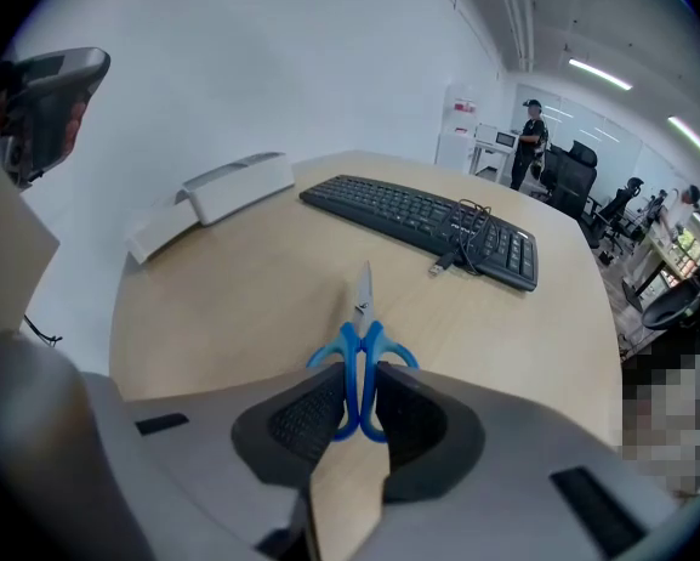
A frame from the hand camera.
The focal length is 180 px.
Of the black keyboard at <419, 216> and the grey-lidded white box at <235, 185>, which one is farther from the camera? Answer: The grey-lidded white box
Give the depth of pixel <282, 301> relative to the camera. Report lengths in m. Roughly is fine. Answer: 0.19 m
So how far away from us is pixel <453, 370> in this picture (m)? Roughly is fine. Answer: 0.13 m
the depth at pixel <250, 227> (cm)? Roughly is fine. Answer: 31 cm
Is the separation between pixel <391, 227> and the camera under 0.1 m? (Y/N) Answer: N
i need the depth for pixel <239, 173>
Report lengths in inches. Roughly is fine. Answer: 13 in
